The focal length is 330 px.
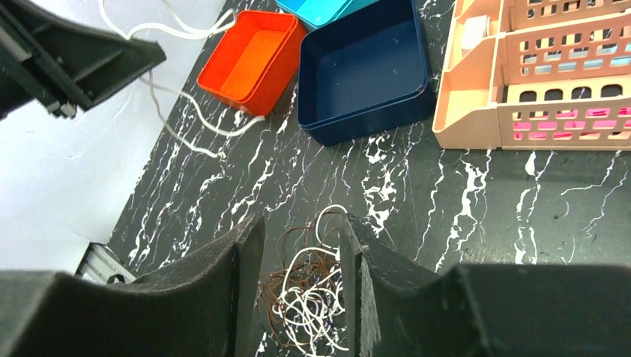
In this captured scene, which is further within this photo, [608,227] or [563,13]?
[563,13]

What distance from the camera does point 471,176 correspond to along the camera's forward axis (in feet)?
1.219

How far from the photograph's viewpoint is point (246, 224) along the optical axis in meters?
0.124

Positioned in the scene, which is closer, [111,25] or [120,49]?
[120,49]

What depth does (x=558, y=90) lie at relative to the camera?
352mm

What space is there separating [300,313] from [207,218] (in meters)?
0.258

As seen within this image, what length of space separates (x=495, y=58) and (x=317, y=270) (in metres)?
0.318

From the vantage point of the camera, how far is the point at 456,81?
1.296 ft

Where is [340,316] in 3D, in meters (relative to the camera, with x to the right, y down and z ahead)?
(0.031, 0.168, 0.392)

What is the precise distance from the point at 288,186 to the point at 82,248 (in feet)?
1.862

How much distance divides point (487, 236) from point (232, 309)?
1.059 feet

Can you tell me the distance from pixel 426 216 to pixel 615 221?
0.552 feet

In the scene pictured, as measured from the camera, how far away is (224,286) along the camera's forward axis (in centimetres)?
8.5

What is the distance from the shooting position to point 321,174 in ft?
1.593

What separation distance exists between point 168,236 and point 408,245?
0.465 metres

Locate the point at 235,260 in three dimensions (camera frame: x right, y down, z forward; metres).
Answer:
(-0.024, 0.025, 0.096)

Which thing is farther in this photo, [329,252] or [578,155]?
[329,252]

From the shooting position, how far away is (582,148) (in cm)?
32.0

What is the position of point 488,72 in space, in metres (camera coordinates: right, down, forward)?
(0.197, -0.121, 0.366)

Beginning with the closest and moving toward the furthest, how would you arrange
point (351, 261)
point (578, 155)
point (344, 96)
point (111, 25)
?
point (351, 261) → point (578, 155) → point (344, 96) → point (111, 25)

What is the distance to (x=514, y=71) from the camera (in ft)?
1.177

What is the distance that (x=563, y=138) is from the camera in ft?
1.033

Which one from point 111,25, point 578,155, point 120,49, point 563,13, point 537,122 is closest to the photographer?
point 120,49
